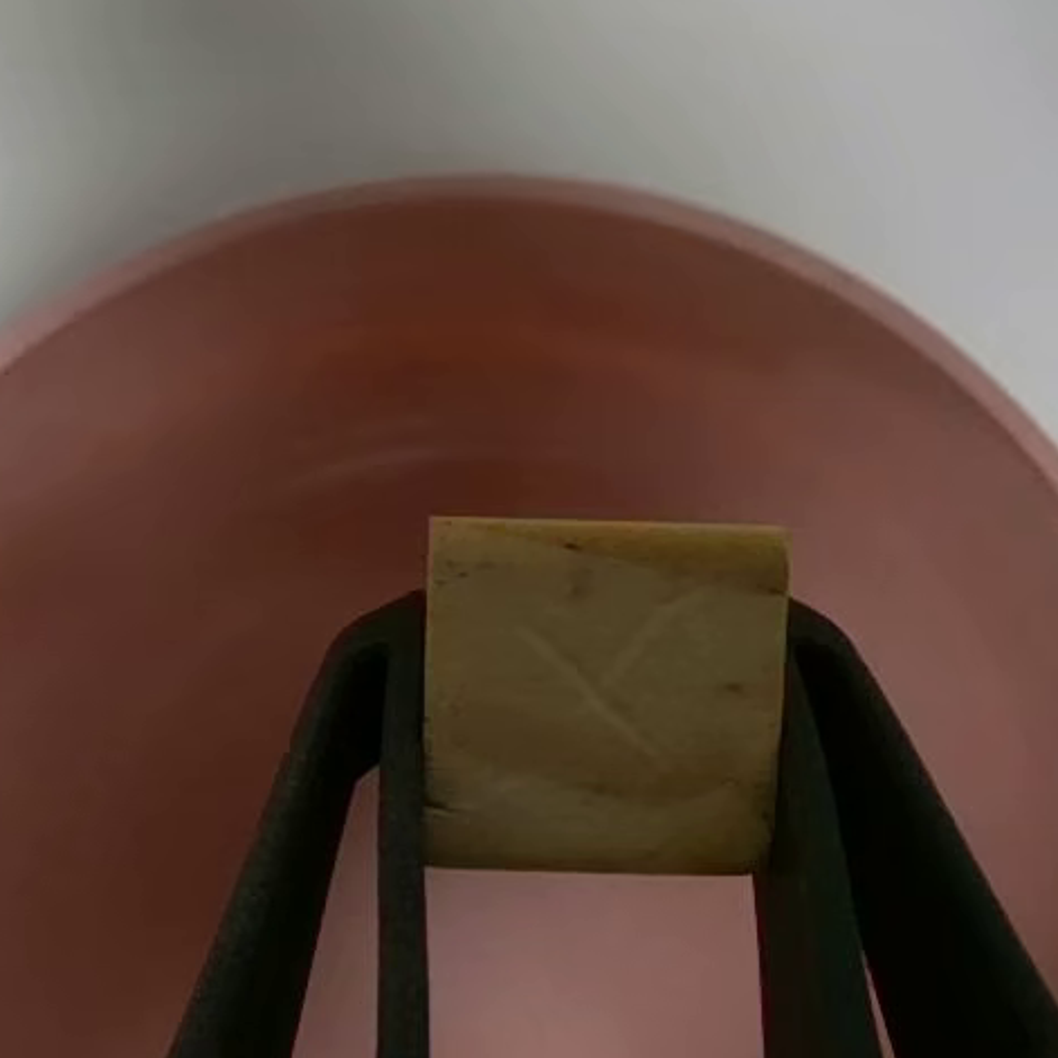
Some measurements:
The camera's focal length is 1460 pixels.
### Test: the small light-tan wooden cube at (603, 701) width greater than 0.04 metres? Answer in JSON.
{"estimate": false}

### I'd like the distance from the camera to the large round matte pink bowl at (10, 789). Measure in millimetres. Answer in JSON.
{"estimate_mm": 180}

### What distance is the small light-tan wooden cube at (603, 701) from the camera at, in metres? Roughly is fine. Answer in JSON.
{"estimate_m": 0.11}

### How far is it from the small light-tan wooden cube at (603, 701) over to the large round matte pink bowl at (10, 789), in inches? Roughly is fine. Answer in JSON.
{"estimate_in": 4}

